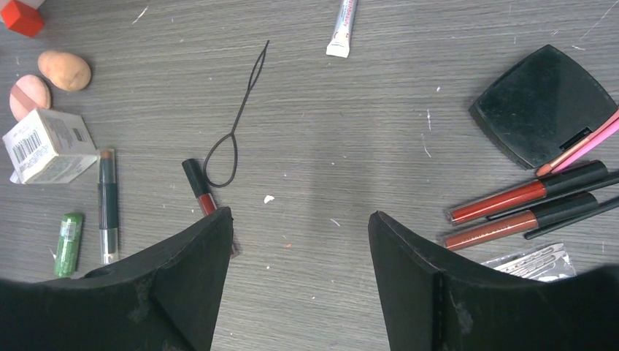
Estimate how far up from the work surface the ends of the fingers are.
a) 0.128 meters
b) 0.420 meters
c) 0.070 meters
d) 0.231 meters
a) 0.128 meters
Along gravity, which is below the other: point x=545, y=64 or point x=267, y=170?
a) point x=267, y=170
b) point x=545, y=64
a) point x=267, y=170
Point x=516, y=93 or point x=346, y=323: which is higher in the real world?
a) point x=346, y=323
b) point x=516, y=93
b) point x=516, y=93
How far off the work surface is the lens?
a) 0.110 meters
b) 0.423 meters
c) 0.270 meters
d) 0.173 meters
c) 0.270 meters
